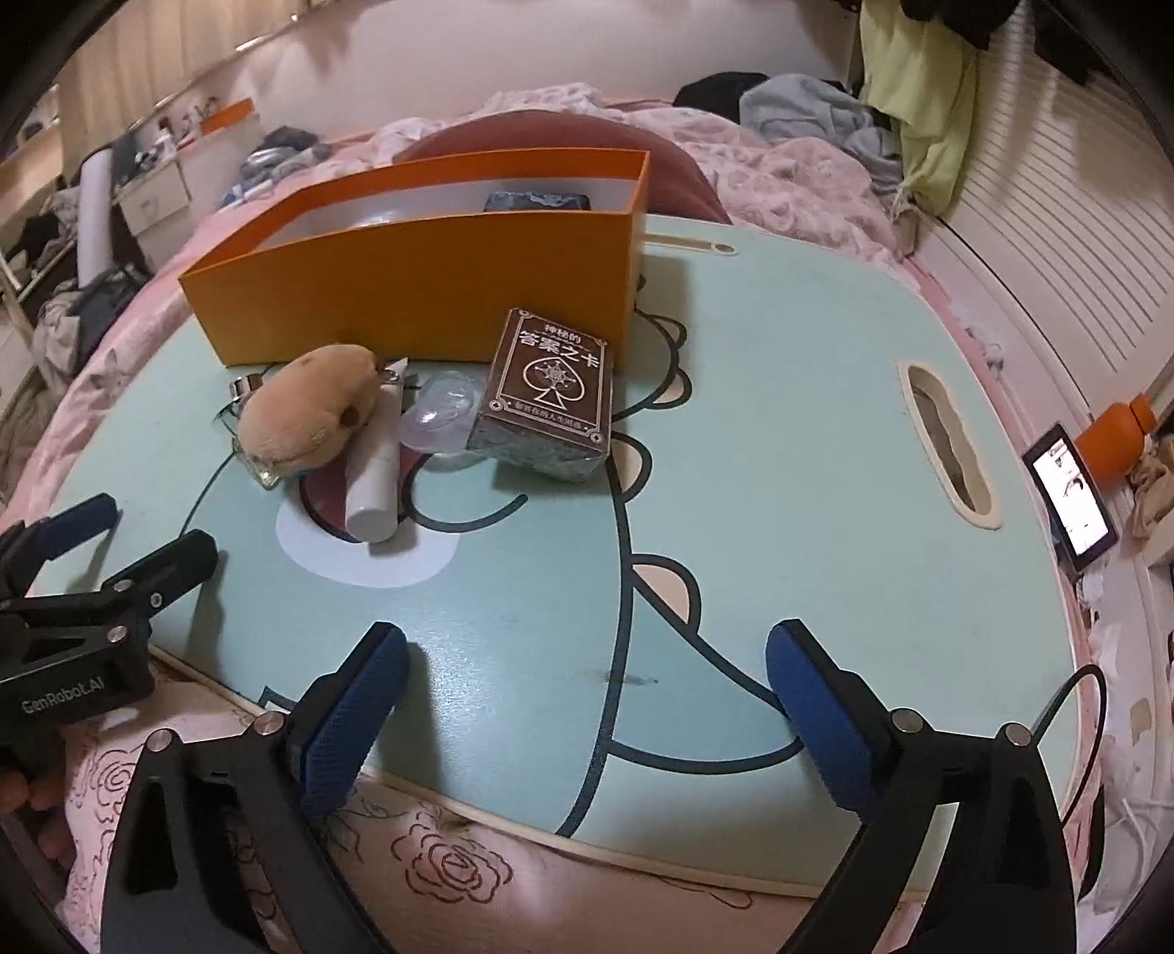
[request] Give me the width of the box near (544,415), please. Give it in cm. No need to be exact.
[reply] About 4 cm.
